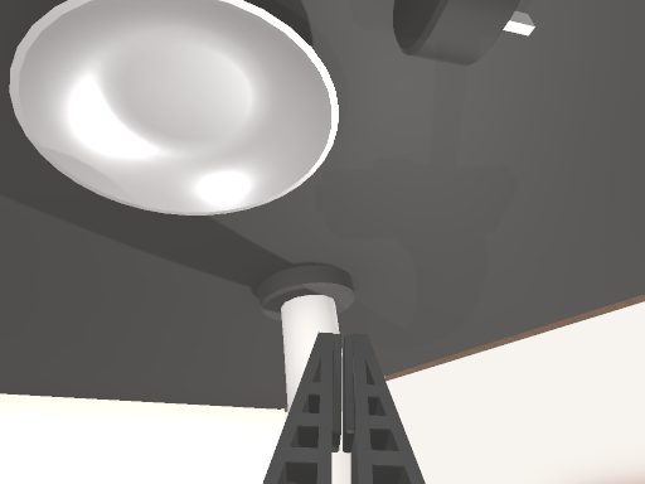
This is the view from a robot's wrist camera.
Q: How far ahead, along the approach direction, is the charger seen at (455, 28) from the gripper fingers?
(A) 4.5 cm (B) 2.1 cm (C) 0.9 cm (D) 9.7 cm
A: (D)
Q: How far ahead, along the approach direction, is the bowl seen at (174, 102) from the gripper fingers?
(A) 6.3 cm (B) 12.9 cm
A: (B)
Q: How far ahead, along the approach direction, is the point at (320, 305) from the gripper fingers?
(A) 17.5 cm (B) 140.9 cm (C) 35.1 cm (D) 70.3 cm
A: (A)
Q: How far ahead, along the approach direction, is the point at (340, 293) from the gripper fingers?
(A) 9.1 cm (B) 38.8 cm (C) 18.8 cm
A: (C)
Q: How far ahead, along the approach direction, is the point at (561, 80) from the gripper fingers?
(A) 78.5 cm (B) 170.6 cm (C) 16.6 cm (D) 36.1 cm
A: (C)
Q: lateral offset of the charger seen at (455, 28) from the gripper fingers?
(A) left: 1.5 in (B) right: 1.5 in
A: (B)
